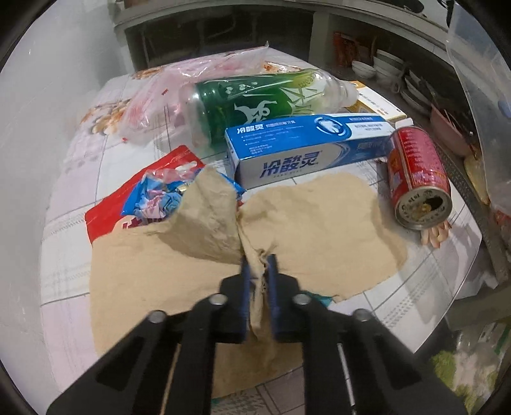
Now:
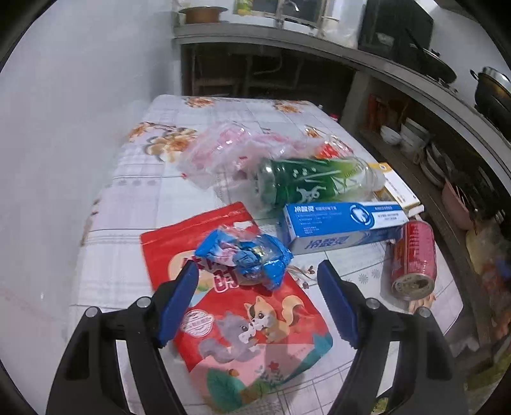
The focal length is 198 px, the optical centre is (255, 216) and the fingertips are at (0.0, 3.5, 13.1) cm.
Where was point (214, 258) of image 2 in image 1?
[141, 213]
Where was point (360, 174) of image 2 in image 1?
[320, 82]
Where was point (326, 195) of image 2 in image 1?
[280, 112]
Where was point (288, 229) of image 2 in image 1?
[231, 155]
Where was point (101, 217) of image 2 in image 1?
[52, 208]
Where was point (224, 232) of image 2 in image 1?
[151, 179]
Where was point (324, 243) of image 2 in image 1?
[286, 166]
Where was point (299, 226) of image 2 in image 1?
[243, 147]
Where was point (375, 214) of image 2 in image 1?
[351, 125]
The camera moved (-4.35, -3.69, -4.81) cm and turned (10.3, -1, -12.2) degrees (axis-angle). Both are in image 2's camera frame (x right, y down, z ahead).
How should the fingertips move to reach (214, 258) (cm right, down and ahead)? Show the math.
In image 1: (141, 213)
Lens distortion: too large to triangulate
Depth by eye ≈ 16.9 cm
Right of the camera ≈ -3.6 cm
Down from the camera ≈ 3.8 cm
Offset = (right, down, depth) − fingertips = (-3.6, 3.8, 16.9) − (0.0, 3.5, 13.1) = (-3.6, 0.3, 3.8) cm
Between the fingers? no
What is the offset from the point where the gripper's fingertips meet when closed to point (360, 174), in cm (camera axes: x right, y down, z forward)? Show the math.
In image 1: (320, 82)
Lens distortion: too large to triangulate
Depth by eye ≈ 23.5 cm
Right of the camera ≈ 14.1 cm
Down from the camera ≈ -5.6 cm
Offset = (right, down, depth) − fingertips = (14.1, -5.6, 23.5) − (0.0, 3.5, 13.1) = (14.1, -9.1, 10.4) cm
Between the fingers? no
